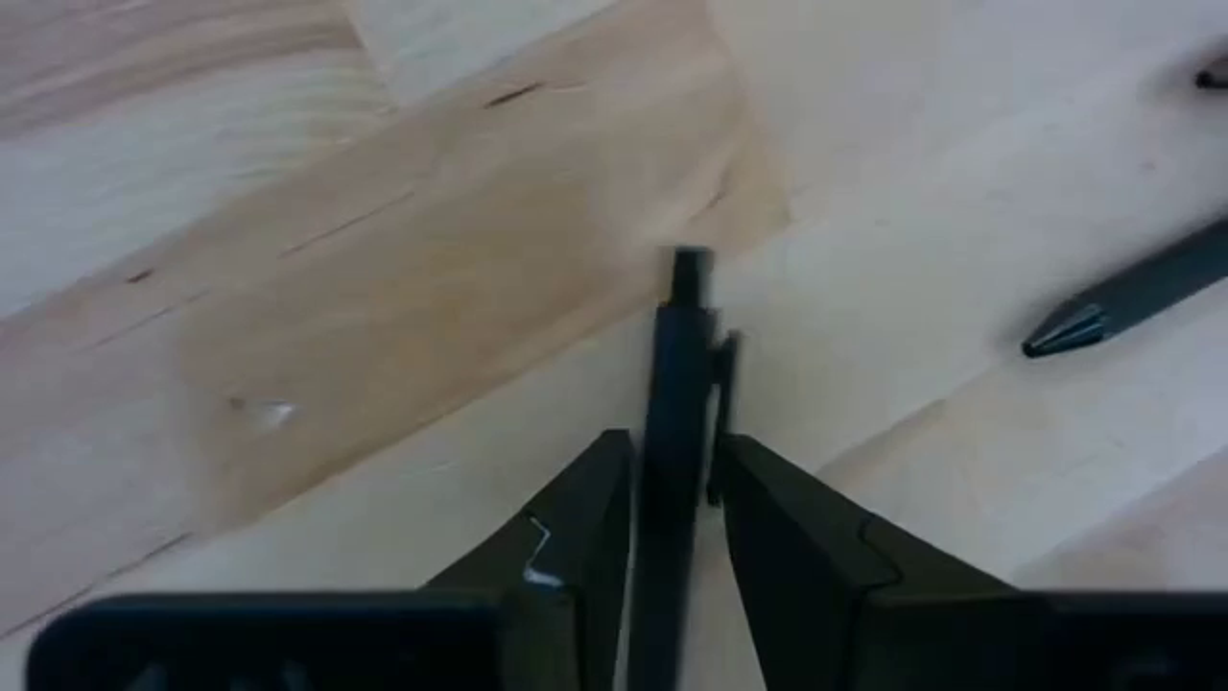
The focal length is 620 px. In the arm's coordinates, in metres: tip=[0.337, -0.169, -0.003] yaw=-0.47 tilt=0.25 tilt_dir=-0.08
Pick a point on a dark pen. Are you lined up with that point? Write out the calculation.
Dark pen: pixel (668, 452)
Where the gripper would land: (676, 461)
Gap right in the image ≈ -0.004 m
Gap up in the image ≈ 0.005 m
Image right, in the arm's axes = (cos(yaw), sin(yaw)) = (cos(-0.47), sin(-0.47)) = (0.892, -0.453)
Image up, in the arm's axes = (-sin(yaw), cos(yaw)) = (0.453, 0.892)
Move = gap right × image right + gap up × image up = -0.004 × (0.892, -0.453) + 0.005 × (0.453, 0.892) = (-0.001, 0.006) m
Target = tip + move = (0.337, -0.169) + (-0.001, 0.006) = (0.336, -0.163) m
Distance to move = √((-0.001)² + 0.006²) = 0.006 m
Lined up (within 0.02 m)? 0.006 < 0.02, so yes
